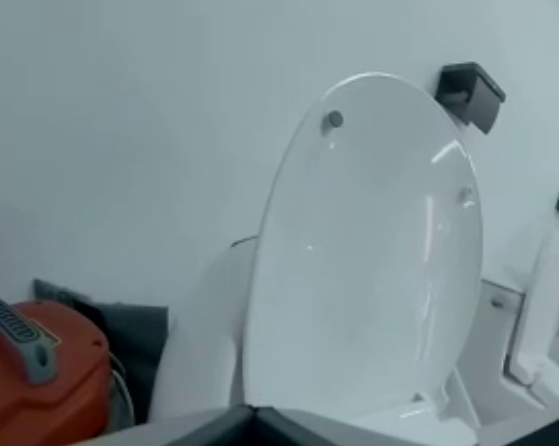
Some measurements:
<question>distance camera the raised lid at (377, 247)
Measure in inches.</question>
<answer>Approx. 13.4 in.</answer>
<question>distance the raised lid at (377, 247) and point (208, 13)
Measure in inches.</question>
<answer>Approx. 19.7 in.</answer>
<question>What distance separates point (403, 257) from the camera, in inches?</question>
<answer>Approx. 14.4 in.</answer>
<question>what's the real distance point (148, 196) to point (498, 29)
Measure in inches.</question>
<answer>Approx. 45.2 in.</answer>
